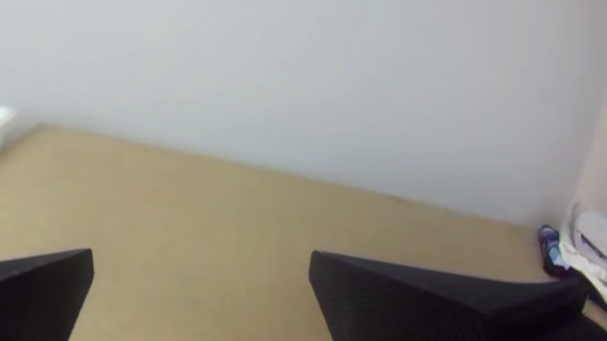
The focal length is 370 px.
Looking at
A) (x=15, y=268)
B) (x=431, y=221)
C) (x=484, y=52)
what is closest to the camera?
(x=15, y=268)

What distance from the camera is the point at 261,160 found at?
0.773 m

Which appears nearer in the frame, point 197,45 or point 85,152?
point 85,152

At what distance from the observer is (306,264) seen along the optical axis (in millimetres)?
363

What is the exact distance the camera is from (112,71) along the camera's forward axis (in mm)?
647

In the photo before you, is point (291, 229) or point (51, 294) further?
point (291, 229)

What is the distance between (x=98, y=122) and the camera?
675 millimetres

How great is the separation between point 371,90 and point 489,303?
2.431ft

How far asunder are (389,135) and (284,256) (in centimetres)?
51.8

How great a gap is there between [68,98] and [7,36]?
210mm

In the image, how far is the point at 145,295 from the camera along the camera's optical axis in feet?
0.807

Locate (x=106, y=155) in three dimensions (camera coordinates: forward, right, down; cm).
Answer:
(44.0, -25.7, -1.9)

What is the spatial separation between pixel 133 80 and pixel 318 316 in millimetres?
587

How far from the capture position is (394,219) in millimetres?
554

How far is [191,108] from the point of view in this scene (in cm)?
70.6

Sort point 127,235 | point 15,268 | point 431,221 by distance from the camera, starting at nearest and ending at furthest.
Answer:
point 15,268, point 127,235, point 431,221

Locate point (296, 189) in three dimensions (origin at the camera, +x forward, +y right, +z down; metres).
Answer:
(0.537, -0.010, 0.027)

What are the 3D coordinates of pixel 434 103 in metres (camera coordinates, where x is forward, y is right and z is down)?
(0.804, 0.305, -0.147)

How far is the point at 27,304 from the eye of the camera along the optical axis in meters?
0.057

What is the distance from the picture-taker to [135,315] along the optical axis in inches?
8.78

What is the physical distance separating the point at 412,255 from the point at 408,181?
0.428m

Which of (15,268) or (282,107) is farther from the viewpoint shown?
(282,107)

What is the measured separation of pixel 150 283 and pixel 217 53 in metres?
0.525
